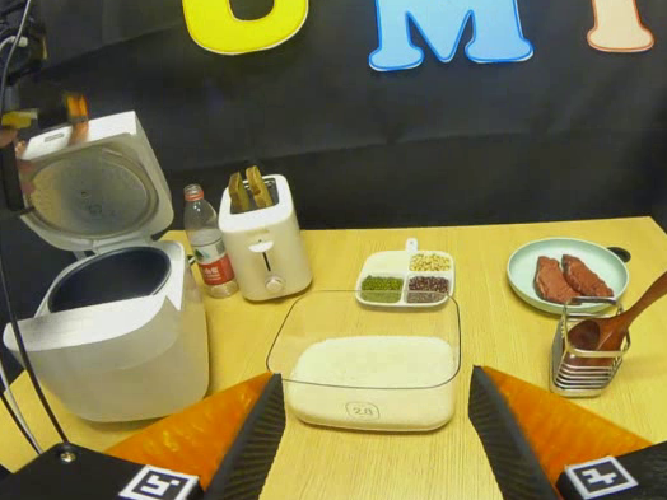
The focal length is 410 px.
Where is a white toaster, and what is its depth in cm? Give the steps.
Pixel: (261, 229)
Edge pixels: (227, 247), (299, 229)
Span in pixels = sqrt((299 - 227)^2 + (247 - 229)^2) = 74 px
Actual span ≈ 11.5 cm
Distance from the camera = focal length * actual span / span in pixels = 410 * 11.5 / 74 = 63.7 cm
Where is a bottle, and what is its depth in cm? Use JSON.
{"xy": [205, 236], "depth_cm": 60.5}
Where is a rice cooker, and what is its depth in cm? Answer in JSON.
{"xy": [115, 331], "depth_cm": 33.5}
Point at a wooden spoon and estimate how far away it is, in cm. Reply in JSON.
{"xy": [596, 335], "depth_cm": 37.4}
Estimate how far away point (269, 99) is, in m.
0.820
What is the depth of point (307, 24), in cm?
75.0
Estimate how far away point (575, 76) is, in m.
0.744
